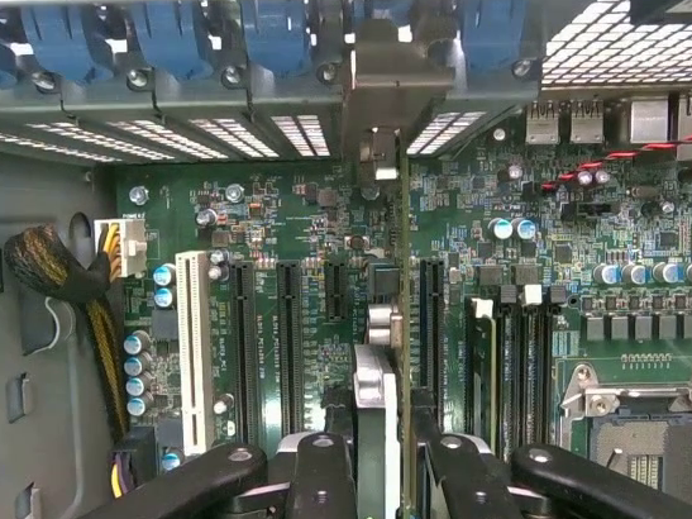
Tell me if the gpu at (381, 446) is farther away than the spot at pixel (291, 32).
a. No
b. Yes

b

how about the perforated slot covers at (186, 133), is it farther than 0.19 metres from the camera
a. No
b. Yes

a

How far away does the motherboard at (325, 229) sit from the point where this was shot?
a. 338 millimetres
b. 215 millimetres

b

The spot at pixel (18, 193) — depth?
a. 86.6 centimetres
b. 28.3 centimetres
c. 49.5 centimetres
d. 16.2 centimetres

d

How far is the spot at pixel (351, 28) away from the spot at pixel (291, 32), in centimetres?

1.6 centimetres

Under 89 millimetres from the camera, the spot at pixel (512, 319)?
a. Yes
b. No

b

